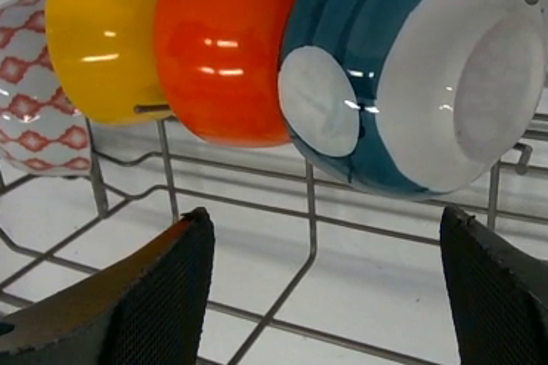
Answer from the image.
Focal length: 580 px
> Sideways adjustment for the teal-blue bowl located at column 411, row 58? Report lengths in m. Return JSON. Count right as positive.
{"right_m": 0.026}
